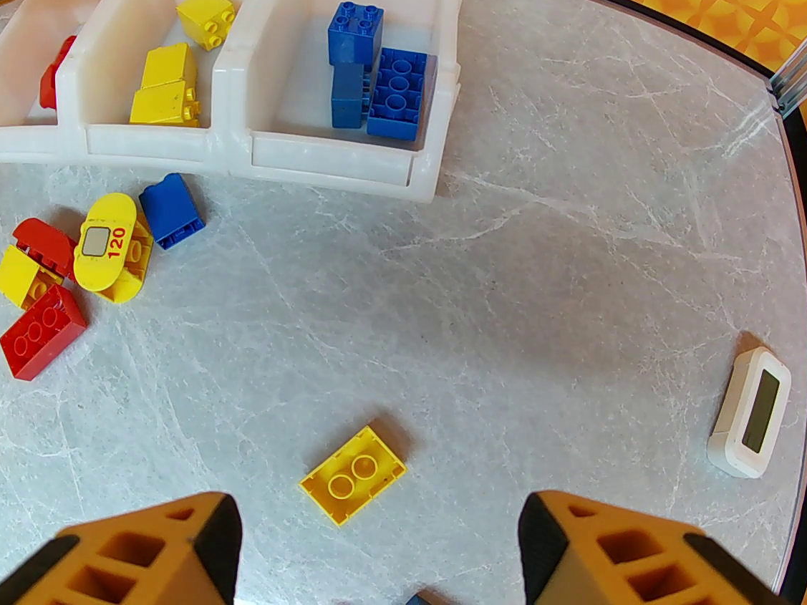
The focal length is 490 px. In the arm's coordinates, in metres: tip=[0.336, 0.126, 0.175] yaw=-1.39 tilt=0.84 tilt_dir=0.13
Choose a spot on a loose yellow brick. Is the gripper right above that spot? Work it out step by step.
Loose yellow brick: pixel (352, 477)
Spot straight below the gripper: (358, 465)
Error right in the picture: about -0.003 m
Error up in the picture: about -0.007 m
Picture right, in the arm's axes = (cos(yaw), sin(yaw)) = (cos(-1.39), sin(-1.39)) = (0.180, -0.984)
Picture up, in the arm's axes = (-sin(yaw), cos(yaw)) = (0.984, 0.180)
Move = error right * picture right + error up * picture up = -0.003 * (0.180, -0.984) + (-0.007) * (0.984, 0.180) = (-0.007, 0.002) m
Goal = tip + move = (0.336, 0.126) + (-0.007, 0.002) = (0.329, 0.128) m
Distance to move = sqrt((-0.007)^2 + 0.002^2) = 0.007 m
Lined up (within 0.02 m)? 0.007 < 0.02, so yes
